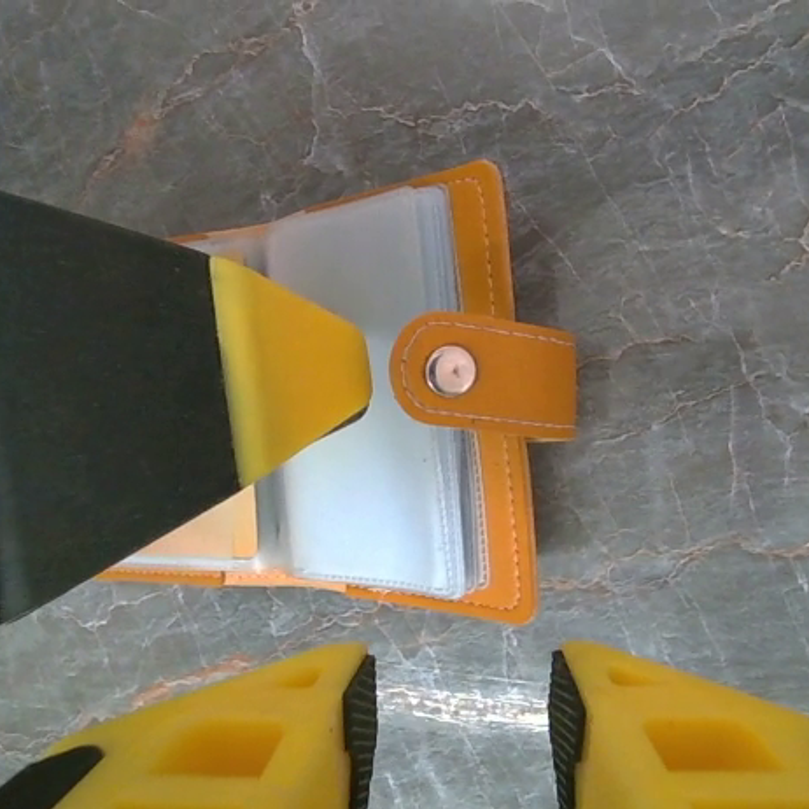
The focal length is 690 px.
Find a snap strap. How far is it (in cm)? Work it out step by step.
Position in the image: (489, 372)
Edges: (476, 430), (494, 317)
Apparent span = sqrt((494 - 476)**2 + (430 - 317)**2) = 114 px
Real span ~ 2.3 cm
Depth = focal length * real span / apparent span = 690 * 2.3 / 114 = 13.9 cm
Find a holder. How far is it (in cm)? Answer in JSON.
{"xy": [498, 545], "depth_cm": 15.6}
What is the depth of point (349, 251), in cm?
16.3
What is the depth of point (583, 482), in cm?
17.3
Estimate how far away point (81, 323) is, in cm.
9.4
